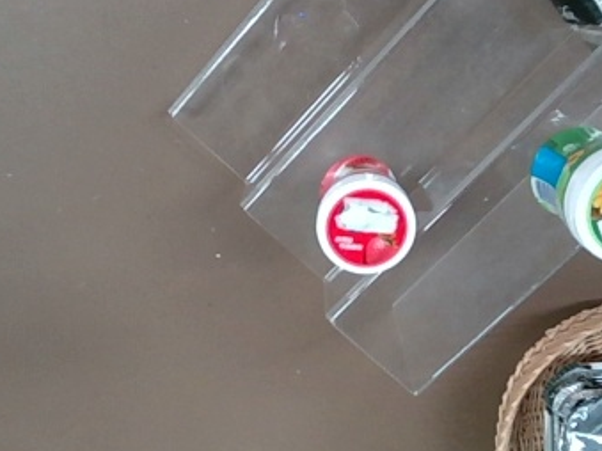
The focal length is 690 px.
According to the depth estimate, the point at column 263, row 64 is 52.3 cm from the camera.
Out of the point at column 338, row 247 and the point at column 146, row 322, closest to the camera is the point at column 338, row 247.
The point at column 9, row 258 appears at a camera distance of 57.2 cm.
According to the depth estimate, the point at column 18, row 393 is 60.8 cm from the camera.
